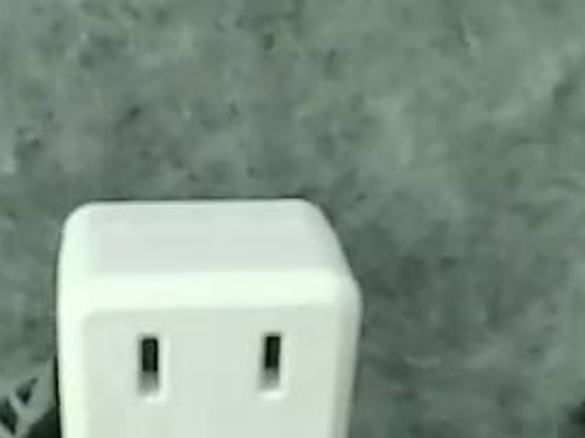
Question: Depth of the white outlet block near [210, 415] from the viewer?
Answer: 3.6 inches

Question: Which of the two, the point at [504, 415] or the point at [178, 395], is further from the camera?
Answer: the point at [504, 415]

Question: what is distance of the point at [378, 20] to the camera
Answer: 4.0 inches

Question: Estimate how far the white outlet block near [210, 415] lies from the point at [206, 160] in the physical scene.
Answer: 1.1 inches

